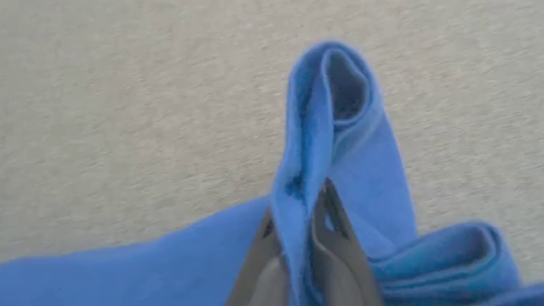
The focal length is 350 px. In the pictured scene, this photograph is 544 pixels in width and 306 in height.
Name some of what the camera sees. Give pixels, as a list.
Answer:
- blue garment [328, 111]

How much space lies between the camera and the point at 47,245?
7.61 inches

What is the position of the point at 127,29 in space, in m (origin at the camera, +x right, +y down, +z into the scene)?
(-0.101, -0.087, 0.250)

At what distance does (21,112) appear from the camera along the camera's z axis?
0.784 feet

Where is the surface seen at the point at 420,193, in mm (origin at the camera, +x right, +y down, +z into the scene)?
(71, 20, 164)

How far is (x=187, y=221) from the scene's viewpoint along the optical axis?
0.180 metres

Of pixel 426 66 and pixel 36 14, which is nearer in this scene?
pixel 426 66

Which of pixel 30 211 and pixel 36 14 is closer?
pixel 30 211

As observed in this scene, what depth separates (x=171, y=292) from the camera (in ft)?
0.533

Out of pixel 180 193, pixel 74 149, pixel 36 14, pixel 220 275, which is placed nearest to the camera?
pixel 220 275

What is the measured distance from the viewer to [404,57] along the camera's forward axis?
0.194 metres

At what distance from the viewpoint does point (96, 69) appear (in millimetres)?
240

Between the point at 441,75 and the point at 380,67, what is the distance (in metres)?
0.033

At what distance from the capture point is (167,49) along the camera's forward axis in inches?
9.15

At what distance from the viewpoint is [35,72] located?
0.254m

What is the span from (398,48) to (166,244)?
0.536 ft

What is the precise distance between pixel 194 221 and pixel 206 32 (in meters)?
0.125

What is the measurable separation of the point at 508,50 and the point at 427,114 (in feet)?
0.202
